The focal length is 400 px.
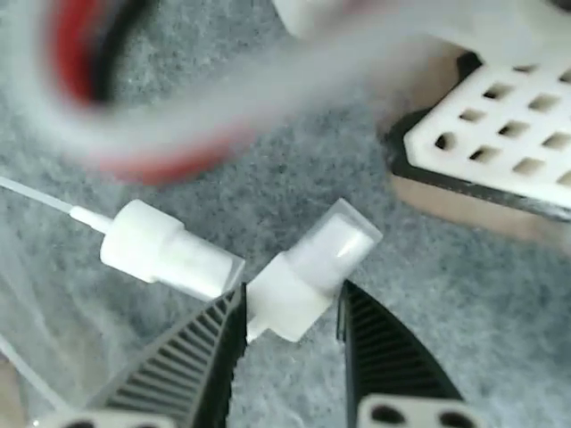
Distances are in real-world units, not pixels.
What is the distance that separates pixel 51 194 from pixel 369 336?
120 millimetres

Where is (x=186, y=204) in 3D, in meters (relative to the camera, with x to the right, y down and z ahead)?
(-0.034, -0.005, 0.139)

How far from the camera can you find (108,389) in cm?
8.1

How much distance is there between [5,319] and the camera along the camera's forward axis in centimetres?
15.6

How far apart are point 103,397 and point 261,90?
3.60 inches

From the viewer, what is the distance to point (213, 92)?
127mm

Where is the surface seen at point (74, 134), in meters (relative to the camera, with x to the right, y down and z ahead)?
(-0.071, -0.028, 0.137)

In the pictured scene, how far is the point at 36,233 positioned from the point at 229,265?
0.245 feet

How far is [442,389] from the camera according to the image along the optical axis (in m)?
0.08

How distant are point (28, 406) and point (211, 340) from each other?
0.418ft

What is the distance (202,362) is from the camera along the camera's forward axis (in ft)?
0.29

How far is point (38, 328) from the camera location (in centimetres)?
16.0

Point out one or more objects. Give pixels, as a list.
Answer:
- clear cap [308,277]

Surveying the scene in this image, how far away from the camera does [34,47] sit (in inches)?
5.02

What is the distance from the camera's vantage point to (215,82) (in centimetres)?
12.6
